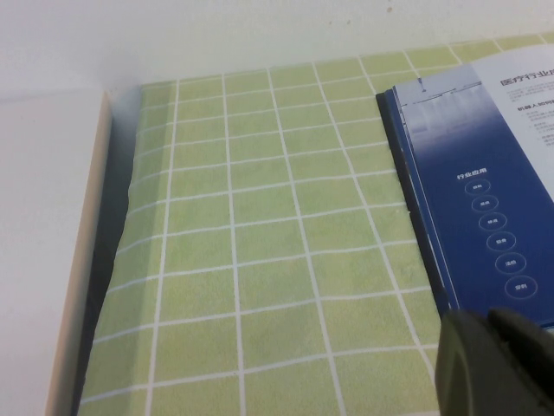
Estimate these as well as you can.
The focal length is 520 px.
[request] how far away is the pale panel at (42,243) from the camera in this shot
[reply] 40.5 cm
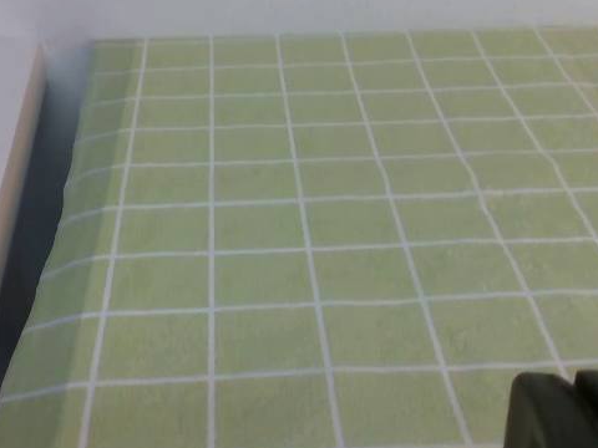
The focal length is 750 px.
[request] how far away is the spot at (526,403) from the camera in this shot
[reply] 10.4 cm
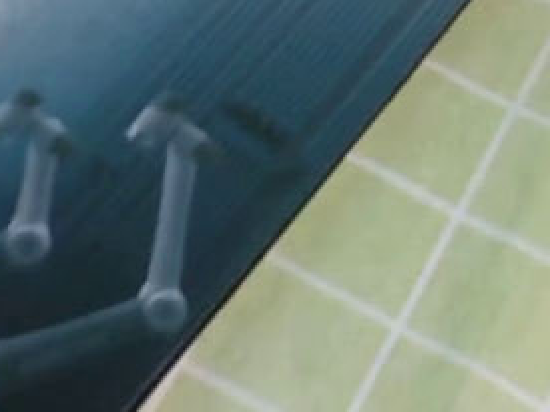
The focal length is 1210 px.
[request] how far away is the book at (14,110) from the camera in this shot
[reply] 34.4 cm
